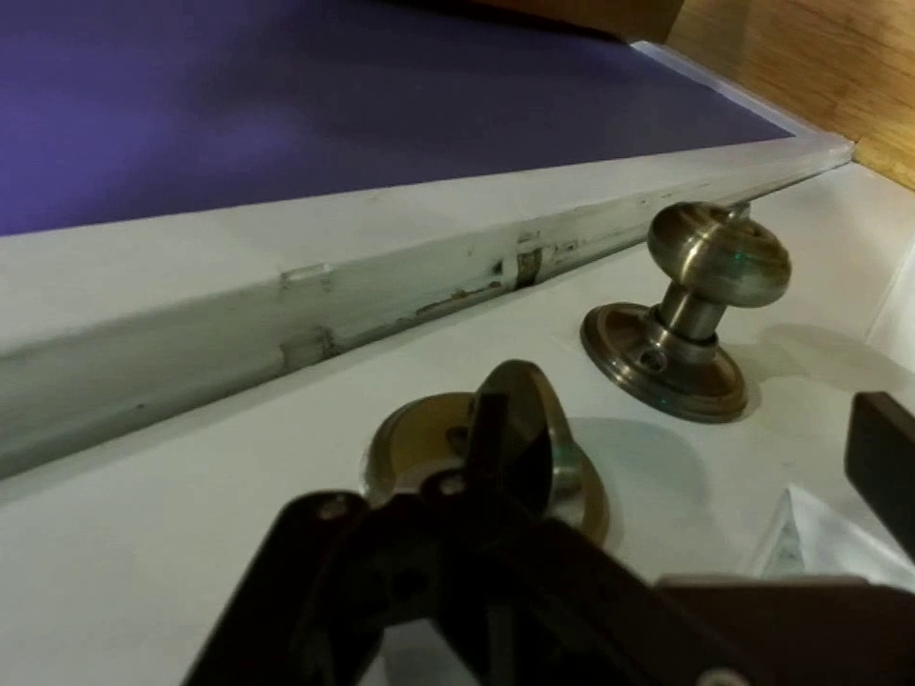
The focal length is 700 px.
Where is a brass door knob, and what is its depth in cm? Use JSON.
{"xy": [720, 255], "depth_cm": 23.0}
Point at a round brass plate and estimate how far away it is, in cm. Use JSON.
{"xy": [418, 439], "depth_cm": 16.9}
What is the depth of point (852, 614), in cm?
9.0
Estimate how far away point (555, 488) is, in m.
0.152
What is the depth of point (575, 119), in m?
0.548
